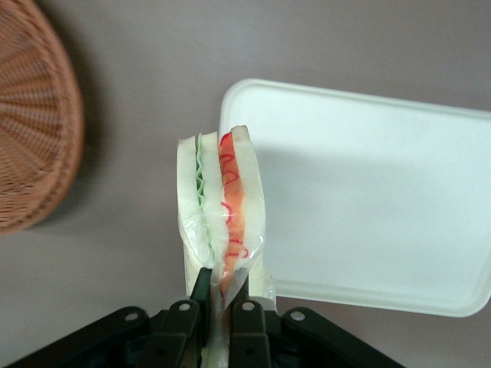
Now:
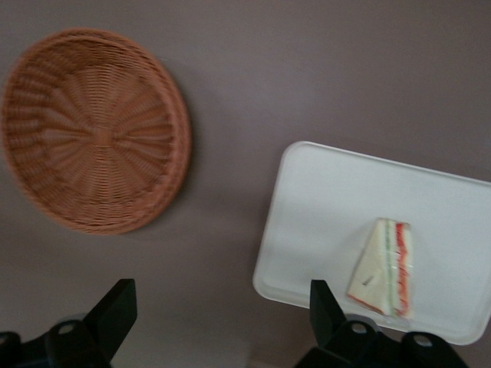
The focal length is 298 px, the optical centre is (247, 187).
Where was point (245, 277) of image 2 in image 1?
hidden
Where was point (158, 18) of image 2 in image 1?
out of view
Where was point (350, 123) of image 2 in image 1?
[314, 47]
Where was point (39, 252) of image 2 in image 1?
out of view
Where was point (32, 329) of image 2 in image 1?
out of view
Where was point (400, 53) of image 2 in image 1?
out of view
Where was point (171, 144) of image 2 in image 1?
[60, 102]
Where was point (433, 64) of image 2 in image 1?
out of view
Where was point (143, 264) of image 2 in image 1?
[67, 263]
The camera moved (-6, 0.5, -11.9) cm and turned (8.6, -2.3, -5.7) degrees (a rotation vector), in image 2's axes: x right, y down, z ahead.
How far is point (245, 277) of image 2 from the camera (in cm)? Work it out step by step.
In image 1: hidden, so can't triangulate
Estimated depth ≈ 50.1 cm
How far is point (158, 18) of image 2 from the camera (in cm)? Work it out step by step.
In image 1: out of view, so can't triangulate
Estimated depth ≈ 44.4 cm
